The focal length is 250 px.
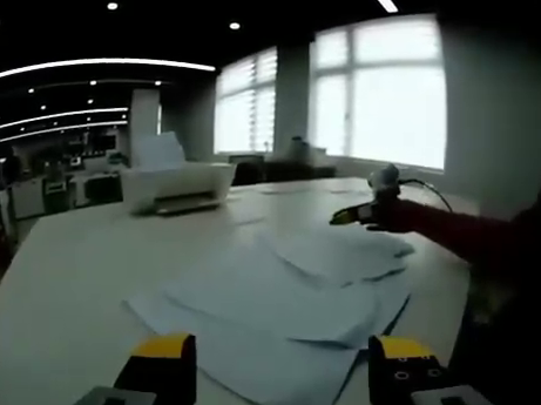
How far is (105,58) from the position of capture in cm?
277.3

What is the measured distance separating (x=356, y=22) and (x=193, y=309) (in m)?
3.40

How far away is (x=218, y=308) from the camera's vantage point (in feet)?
0.97

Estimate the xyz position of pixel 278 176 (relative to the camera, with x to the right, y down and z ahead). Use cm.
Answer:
(9.8, -30.7, 293.4)

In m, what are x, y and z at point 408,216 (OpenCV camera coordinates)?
(0.307, 0.026, 0.488)

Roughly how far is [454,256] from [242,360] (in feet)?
1.72

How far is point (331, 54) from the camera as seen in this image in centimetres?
274.3

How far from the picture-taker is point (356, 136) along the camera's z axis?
106.00 inches

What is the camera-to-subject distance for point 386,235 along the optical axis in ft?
1.96

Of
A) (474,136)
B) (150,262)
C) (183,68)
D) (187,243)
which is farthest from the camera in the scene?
(183,68)

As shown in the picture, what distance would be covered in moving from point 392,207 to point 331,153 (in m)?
2.59

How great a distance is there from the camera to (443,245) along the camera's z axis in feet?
1.40

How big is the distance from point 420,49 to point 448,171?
135.6 centimetres

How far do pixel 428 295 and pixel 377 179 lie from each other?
0.31 m

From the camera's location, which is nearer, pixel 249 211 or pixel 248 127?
pixel 249 211

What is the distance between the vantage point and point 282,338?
0.24m

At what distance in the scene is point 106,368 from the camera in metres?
0.17

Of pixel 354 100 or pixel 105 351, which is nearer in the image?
pixel 105 351

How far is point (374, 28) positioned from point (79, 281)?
333.4cm

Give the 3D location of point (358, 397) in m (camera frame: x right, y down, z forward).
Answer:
(0.077, 0.169, 0.157)

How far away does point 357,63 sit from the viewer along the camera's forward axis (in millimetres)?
2516

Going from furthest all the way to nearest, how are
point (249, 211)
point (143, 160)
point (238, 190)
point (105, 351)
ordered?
point (238, 190), point (143, 160), point (249, 211), point (105, 351)

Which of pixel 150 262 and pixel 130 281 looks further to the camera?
pixel 150 262
